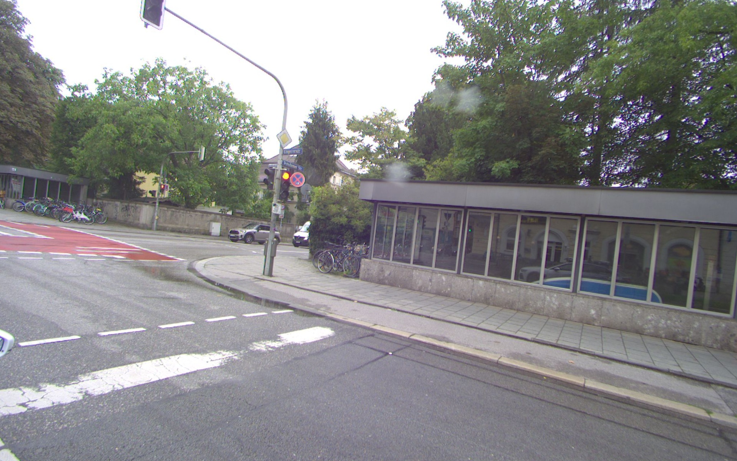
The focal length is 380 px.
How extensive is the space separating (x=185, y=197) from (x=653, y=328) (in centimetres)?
3230

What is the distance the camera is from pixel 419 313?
8.05m

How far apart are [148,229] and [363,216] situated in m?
18.8

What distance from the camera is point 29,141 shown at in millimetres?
37181

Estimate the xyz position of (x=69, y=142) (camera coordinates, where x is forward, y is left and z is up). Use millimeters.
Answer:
(32478, 25295, 7177)

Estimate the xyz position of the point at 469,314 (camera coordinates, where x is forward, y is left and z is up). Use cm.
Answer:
(839, -225, -180)

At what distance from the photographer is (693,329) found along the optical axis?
771cm

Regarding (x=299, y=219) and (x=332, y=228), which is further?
(x=299, y=219)

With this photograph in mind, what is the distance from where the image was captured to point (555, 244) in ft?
41.8

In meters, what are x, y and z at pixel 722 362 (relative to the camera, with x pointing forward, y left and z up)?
(6.64, -6.29, -2.25)

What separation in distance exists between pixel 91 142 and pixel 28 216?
5935 mm

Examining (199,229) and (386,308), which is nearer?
(386,308)

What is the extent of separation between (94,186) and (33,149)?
41.4 feet

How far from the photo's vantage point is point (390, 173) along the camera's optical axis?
83.4ft

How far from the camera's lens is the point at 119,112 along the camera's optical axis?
24537 mm

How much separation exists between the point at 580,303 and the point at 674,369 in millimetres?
2941

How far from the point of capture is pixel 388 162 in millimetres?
21927

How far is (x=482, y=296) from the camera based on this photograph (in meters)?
9.98

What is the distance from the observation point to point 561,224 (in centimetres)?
1244

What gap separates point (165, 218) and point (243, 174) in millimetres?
6834

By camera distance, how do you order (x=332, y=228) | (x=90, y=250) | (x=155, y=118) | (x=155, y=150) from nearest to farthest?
(x=90, y=250)
(x=332, y=228)
(x=155, y=118)
(x=155, y=150)

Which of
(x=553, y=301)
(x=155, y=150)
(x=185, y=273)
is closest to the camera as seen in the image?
(x=553, y=301)

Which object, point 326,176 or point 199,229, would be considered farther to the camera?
point 326,176
